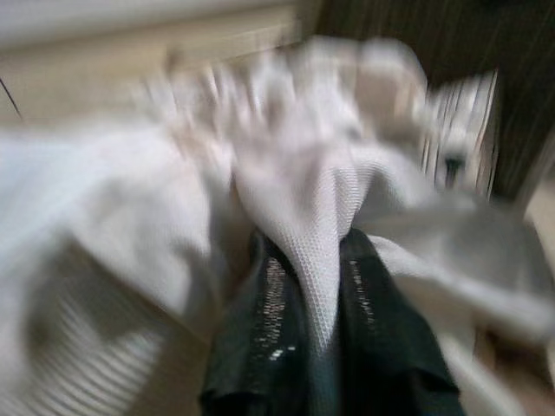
Which of the spot at pixel (167, 46) and the spot at pixel (229, 252) is the camera farther from?
Farther: the spot at pixel (167, 46)
i need the depth for the spot at pixel (156, 230)
Report lengths in centimetres. Roughly is fine.
9 centimeters or so.
Let me know the depth of the spot at pixel (229, 165). Report lengths in centimetres. Roughly is fine.
13 centimeters from the camera.
